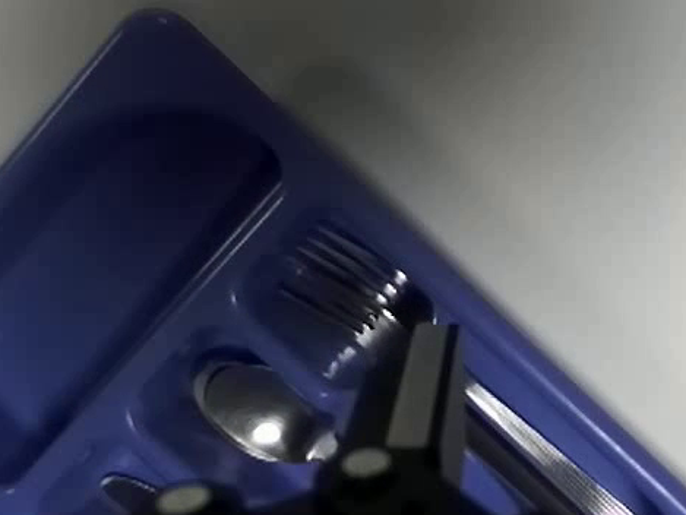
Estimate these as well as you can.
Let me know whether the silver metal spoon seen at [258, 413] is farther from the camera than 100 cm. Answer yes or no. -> No
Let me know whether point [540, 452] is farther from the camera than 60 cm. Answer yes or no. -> No
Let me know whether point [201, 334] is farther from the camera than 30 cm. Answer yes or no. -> Yes
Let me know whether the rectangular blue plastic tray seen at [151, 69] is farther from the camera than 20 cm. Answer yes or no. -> Yes
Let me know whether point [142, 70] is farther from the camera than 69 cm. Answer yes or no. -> No
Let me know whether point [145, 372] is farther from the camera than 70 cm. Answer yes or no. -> No
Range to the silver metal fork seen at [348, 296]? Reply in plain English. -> 43.5 cm.
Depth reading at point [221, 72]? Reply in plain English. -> The depth is 40.2 cm.
